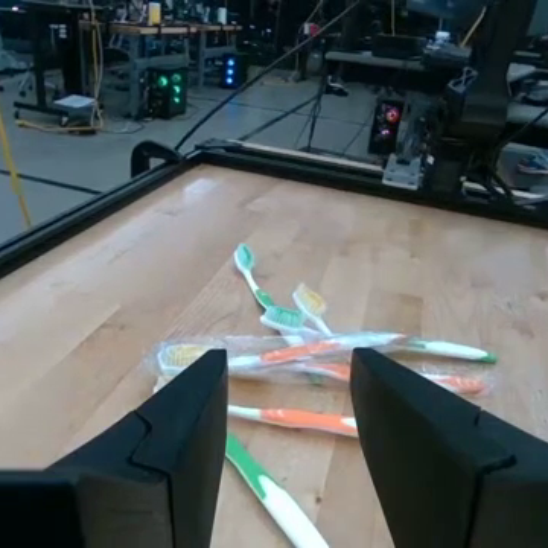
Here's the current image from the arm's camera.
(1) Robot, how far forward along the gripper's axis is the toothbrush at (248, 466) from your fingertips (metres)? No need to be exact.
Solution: I'd say 0.12 meters.
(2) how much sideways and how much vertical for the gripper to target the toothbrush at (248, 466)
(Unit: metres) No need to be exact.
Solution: Translate 0.01 meters to the left and 0.13 meters down.
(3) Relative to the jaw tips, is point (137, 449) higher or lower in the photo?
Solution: Point (137, 449) is lower in the photo.
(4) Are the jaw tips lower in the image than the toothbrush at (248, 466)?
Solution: No.
